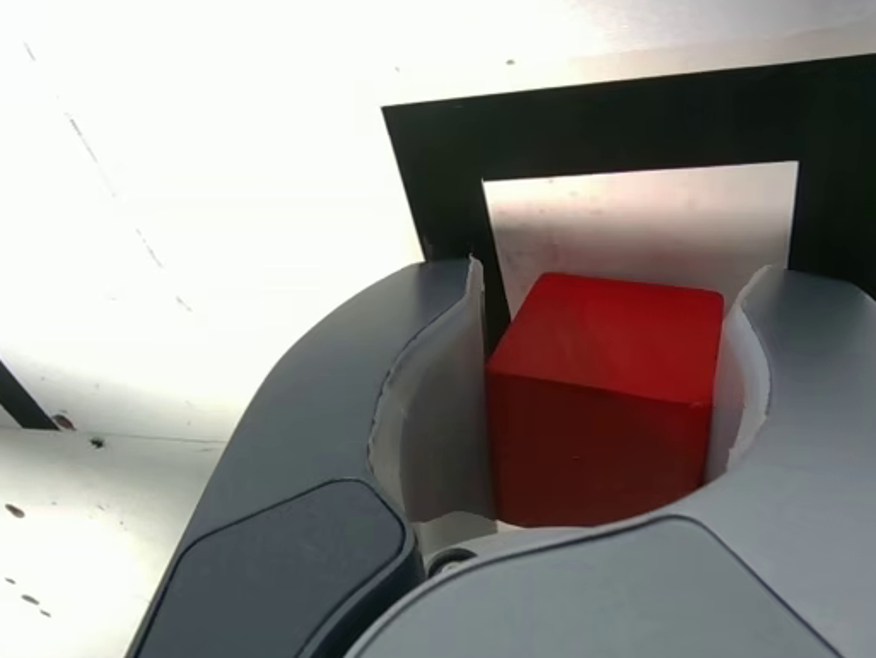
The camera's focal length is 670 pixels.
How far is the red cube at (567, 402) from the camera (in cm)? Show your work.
Real size ≈ 3.9 cm
Edge pixels: (489, 394), (710, 418)
Apparent size = √((710 - 489)² + (418 - 394)²) = 222 px
Depth = focal length · real size / apparent size = 670 · 3.9 / 222 = 11.8 cm
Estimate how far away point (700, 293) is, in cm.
14.3
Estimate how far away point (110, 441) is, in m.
0.249
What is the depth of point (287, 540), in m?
0.072
